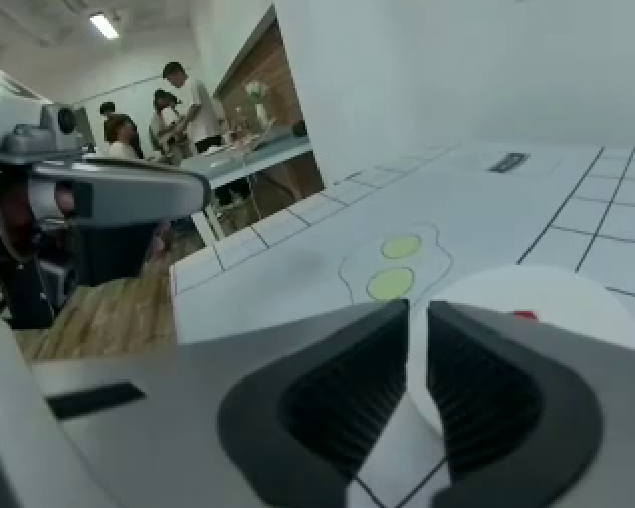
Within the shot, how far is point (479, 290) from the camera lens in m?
0.253

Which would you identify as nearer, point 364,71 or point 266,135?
point 364,71

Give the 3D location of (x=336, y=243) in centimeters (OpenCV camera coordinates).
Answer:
(2.6, -1.3, 43.4)

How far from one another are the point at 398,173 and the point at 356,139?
516 mm

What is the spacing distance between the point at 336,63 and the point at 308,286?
2.729 ft

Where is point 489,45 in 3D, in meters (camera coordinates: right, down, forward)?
(0.359, -0.443, 0.474)

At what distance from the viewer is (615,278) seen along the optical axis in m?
0.187

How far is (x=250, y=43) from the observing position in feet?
6.778

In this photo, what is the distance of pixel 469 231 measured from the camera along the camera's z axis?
0.334m

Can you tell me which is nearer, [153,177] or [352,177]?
[153,177]

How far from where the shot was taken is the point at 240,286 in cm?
43.0

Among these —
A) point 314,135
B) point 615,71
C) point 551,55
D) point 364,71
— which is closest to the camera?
point 615,71

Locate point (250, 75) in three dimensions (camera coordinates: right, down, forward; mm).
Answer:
(-736, -1629, 2634)

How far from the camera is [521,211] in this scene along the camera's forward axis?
318 mm

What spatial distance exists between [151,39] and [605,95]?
21.574ft

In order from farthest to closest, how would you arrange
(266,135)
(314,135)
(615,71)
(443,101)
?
(266,135)
(314,135)
(443,101)
(615,71)

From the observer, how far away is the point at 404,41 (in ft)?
2.316

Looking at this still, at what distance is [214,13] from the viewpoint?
260.2 centimetres

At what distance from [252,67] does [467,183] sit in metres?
2.731

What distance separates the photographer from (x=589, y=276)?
205mm

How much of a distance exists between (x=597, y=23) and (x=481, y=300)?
0.512m

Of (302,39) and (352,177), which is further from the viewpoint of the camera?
(302,39)

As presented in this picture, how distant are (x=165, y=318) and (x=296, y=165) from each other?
1.470 meters
